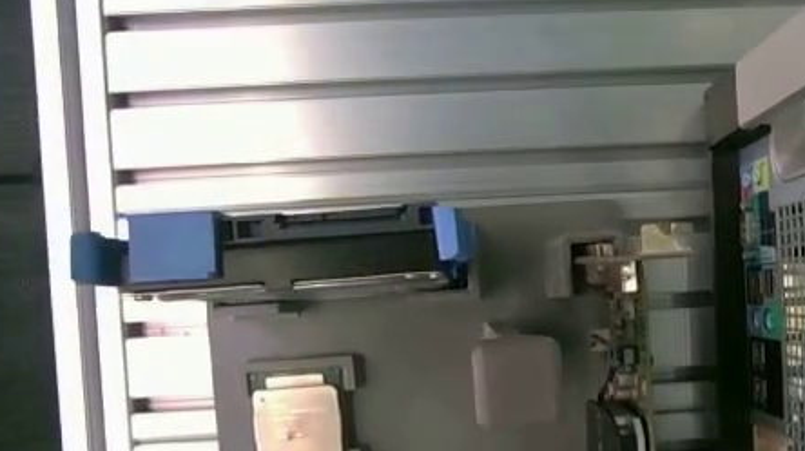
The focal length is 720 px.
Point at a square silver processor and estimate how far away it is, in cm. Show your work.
Pixel: (298, 417)
Edge pixels: (254, 429), (339, 423)
Apparent span = √((339 − 254)² + (429 − 423)²) = 85 px
Physical span ≈ 4.3 cm
Distance from the camera = focal length × physical span / apparent span = 720 × 4.3 / 85 = 36.4 cm
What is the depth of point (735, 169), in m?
0.360
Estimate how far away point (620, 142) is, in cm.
37.9
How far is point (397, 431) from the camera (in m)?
0.371
